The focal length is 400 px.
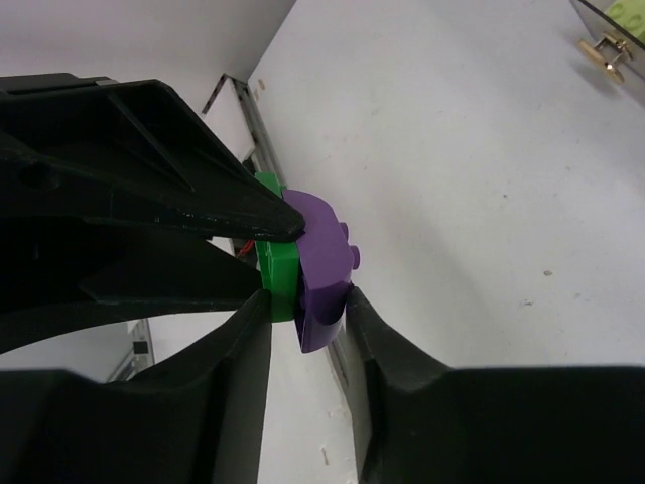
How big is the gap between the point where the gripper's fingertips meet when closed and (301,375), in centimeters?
35.4

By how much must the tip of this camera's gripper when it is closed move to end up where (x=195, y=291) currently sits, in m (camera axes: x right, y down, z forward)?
(-0.045, -0.001, 0.006)

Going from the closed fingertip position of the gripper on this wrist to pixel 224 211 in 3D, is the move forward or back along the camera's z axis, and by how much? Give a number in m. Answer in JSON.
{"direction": "back", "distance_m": 0.018}

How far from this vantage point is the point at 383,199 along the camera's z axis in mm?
420

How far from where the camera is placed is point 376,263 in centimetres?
41.6

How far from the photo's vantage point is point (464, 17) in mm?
373

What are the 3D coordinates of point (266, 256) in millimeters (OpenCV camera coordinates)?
(-22, 5, 154)

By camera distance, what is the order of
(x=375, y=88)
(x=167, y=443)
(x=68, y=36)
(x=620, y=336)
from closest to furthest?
(x=167, y=443) → (x=620, y=336) → (x=375, y=88) → (x=68, y=36)

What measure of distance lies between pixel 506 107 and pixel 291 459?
0.44 metres

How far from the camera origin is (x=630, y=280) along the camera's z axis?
25.6 centimetres

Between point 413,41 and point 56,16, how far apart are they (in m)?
0.52

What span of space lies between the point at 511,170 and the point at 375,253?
0.506ft

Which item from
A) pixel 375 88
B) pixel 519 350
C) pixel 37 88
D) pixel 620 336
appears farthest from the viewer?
pixel 375 88

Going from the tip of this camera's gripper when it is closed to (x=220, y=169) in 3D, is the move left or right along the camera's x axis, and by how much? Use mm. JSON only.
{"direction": "left", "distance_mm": 34}

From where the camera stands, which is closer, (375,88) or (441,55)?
(441,55)

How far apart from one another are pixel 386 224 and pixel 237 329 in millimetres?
326

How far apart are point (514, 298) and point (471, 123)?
15.9 cm

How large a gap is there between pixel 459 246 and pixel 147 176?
0.28 meters

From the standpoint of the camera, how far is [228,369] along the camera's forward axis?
77 mm

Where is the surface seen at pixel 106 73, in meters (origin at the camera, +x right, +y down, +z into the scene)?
(-0.365, -0.287, 0.659)

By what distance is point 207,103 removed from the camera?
0.77 meters

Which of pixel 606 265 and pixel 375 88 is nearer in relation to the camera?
pixel 606 265

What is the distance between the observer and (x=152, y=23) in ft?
2.05

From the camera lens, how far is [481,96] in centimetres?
35.1

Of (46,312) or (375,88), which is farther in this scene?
(375,88)

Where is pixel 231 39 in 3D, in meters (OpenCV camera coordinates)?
(-0.162, -0.358, 0.690)

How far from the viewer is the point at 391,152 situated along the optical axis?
41.9 centimetres
